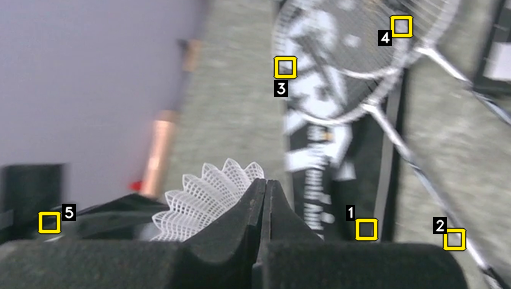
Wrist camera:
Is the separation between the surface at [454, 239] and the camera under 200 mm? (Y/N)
N
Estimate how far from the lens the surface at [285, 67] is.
Looks like 541 mm.
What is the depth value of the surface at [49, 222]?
It's about 406 mm away.
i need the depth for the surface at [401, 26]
That's 400 mm.
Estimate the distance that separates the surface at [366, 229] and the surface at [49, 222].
The distance is about 373 mm.
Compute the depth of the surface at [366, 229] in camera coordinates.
Roughly 382 mm from the viewpoint.
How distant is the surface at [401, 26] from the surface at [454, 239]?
It comes to 258 mm.
